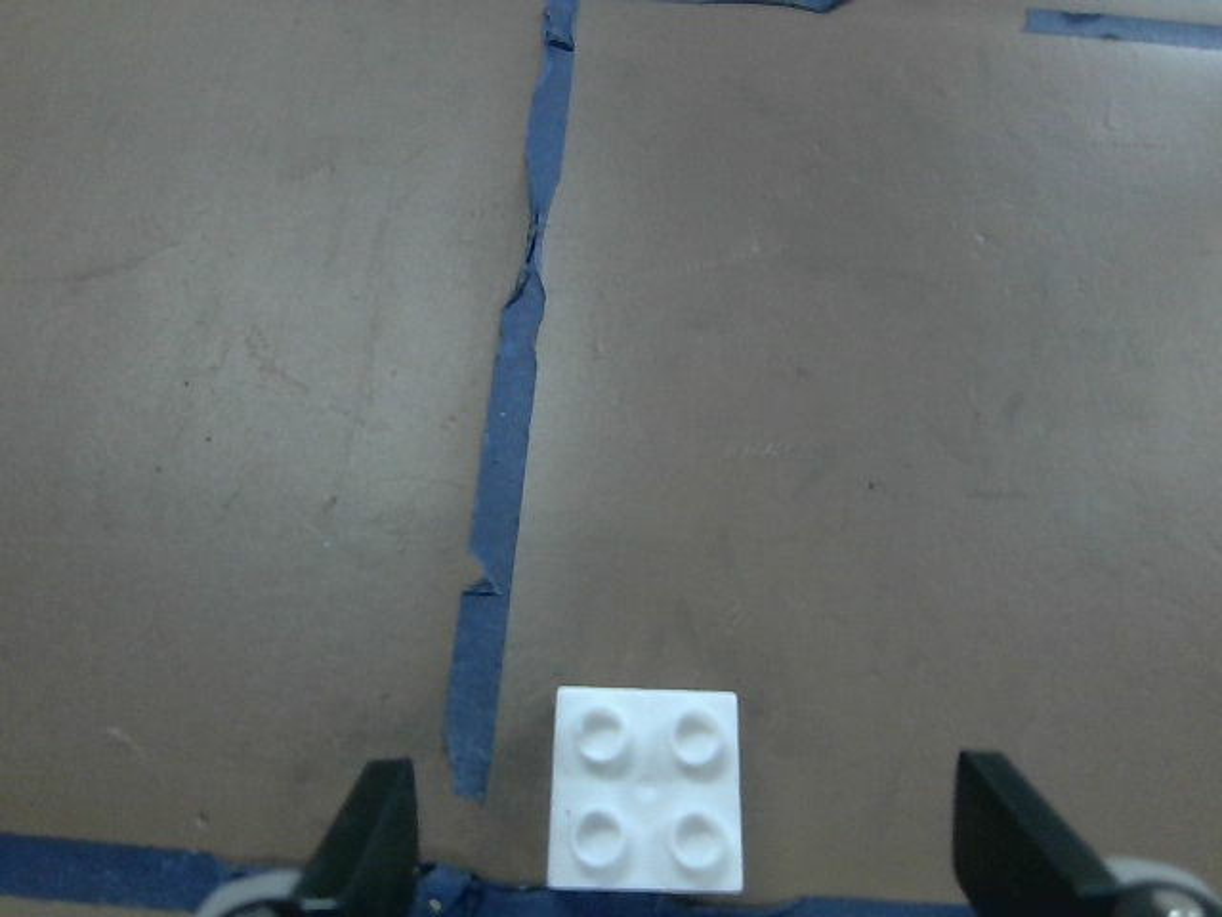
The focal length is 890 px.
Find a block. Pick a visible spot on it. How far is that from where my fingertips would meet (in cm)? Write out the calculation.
Where the fingertips would meet: at (680, 778), depth ≈ 16.0 cm
Block: at (646, 812), depth ≈ 14.7 cm
Forward = object depth - fingertip depth = 14.7 - 16.0 = -1.3 cm
Right of the fingertips ≈ -0.7 cm
Down from the fingertips ≈ 0.1 cm
Total distance = sqrt(forward^2 + right^2 + down^2) = sqrt((-1.3)^2 + (-0.7)^2 + 0.1^2) = 1.5 cm
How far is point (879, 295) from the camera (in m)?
0.218
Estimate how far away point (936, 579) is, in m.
0.188
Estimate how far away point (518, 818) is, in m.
0.166
